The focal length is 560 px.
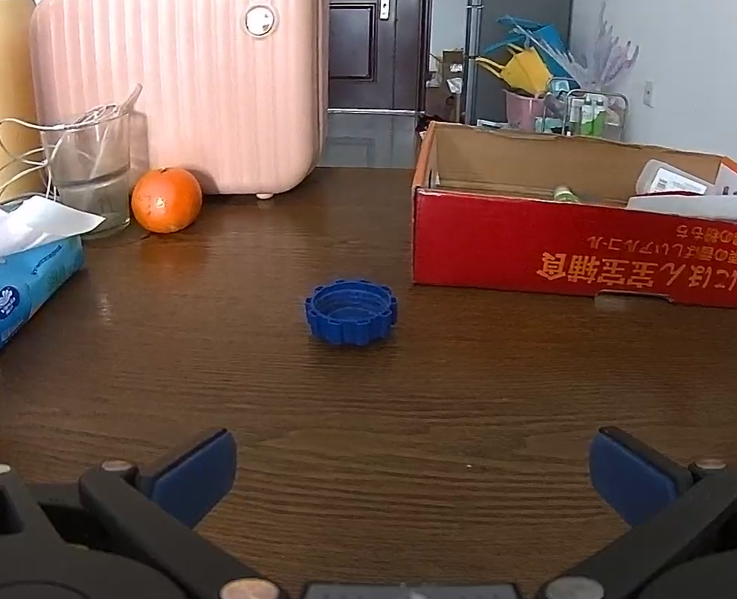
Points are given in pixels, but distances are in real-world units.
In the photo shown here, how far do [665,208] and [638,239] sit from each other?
0.286 feet

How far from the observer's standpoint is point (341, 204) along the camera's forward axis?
1.691 feet

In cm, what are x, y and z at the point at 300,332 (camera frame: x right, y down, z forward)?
(-4.0, 2.0, 32.9)

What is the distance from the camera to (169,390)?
0.923 feet

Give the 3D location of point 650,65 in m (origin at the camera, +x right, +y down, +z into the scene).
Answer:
(0.954, -0.811, 1.614)

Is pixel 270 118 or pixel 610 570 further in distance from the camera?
pixel 270 118

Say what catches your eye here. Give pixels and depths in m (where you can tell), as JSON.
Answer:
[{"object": "glass", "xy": [94, 172]}, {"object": "pink case", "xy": [180, 75], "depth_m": 0.456}, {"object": "blue ridged bottle cap", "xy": [352, 313], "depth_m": 0.329}]

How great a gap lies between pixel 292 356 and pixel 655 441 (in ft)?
0.651

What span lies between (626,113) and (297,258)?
187.3cm

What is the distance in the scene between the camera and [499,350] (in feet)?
1.026

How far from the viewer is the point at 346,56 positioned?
4362 mm

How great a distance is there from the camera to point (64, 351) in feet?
1.017

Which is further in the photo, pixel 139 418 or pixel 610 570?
pixel 139 418

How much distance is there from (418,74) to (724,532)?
472.9 cm

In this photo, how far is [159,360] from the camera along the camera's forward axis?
0.305m

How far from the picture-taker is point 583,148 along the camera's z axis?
517 mm

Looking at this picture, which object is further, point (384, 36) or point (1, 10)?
point (384, 36)

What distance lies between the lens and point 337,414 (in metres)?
0.267
